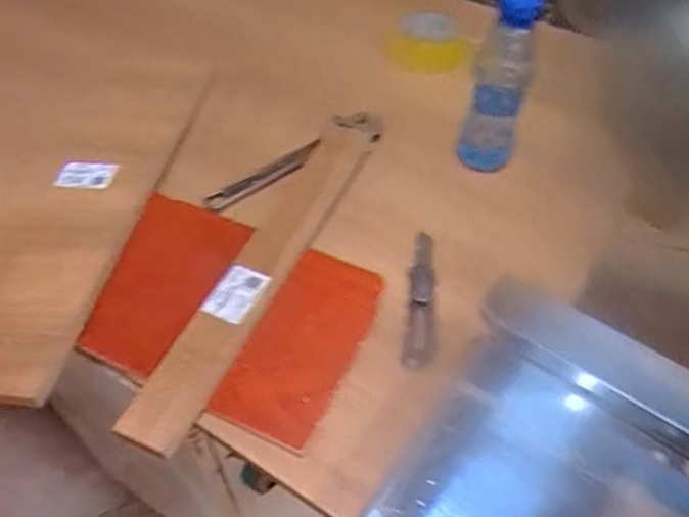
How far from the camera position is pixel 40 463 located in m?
1.31

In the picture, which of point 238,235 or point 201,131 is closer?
point 238,235

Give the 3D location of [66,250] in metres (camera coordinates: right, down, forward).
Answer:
(-0.276, -0.008, 0.602)

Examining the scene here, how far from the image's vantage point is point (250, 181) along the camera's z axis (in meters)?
0.69

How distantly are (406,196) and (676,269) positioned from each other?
1061mm

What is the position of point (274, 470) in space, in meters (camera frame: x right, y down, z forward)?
(-0.057, 0.172, 0.490)

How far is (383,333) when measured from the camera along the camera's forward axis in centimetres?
56.8

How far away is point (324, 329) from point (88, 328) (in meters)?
0.22

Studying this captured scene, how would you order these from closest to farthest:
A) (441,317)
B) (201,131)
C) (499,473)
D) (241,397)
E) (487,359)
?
(499,473) < (487,359) < (241,397) < (441,317) < (201,131)

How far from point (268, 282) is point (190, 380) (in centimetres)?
11.8

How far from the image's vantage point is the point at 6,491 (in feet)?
4.29

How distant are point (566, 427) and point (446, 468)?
95 mm

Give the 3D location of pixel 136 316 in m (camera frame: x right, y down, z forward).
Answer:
(-0.198, 0.055, 0.576)

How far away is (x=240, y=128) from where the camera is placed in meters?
0.73

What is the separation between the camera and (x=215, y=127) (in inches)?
28.10

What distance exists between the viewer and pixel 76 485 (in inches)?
50.53

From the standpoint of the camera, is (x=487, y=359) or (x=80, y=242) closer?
(x=487, y=359)

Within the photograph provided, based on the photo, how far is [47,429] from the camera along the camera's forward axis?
1327 mm

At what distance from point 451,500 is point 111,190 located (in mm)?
485

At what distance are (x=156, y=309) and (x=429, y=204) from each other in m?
0.31

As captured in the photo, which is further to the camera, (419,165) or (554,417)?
(419,165)

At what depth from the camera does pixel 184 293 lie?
0.60m

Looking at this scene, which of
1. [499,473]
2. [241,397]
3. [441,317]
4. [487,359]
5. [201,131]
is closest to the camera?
[499,473]
